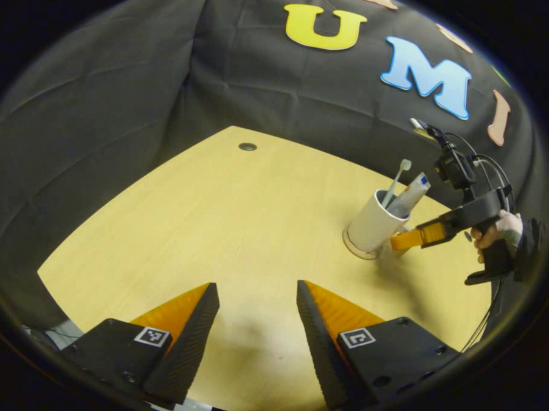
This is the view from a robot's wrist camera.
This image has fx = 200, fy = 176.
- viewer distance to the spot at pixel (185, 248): 287 mm
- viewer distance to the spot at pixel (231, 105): 778 mm
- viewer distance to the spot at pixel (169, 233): 300 mm
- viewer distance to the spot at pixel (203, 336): 90 mm
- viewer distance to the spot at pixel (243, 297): 247 mm
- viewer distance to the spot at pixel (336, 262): 333 mm
